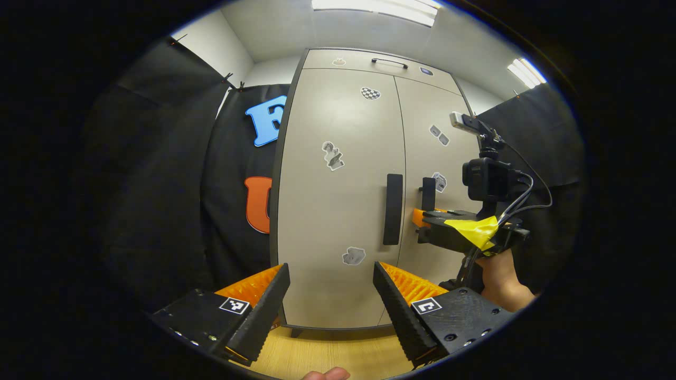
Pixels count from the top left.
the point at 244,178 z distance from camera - 26 inches
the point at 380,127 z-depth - 12 inches
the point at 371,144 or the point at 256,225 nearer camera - The point at 371,144
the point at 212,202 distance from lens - 24 inches
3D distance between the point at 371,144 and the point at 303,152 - 5 inches
